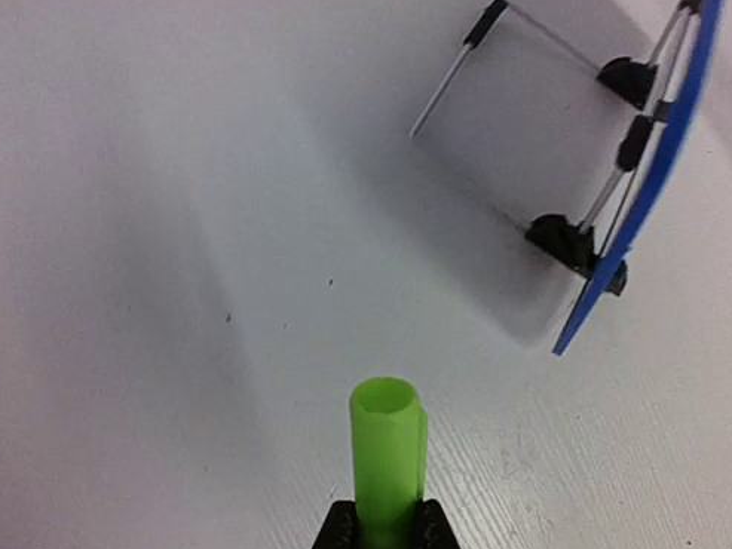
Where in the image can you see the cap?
(385,466)

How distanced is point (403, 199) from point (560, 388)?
0.155 meters

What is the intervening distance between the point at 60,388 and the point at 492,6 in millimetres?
411

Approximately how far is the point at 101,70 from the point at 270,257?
0.648 ft

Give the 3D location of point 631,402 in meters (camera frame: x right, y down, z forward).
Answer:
(0.175, 0.086, 0.296)

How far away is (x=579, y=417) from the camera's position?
292 millimetres

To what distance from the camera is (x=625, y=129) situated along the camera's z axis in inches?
13.43

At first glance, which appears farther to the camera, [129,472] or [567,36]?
[567,36]

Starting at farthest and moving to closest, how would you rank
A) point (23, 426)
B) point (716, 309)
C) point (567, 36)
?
point (567, 36) > point (716, 309) > point (23, 426)

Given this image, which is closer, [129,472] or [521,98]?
[129,472]

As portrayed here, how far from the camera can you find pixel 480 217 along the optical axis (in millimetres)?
315

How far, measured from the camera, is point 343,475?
0.904ft

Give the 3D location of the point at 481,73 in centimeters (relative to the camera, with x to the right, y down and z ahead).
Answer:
(8.3, -14.6, 34.0)

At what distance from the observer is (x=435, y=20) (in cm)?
34.7

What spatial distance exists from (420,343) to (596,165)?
0.597 feet

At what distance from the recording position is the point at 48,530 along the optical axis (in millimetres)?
251

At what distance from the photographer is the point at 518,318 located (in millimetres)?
302

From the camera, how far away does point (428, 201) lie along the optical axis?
0.314m
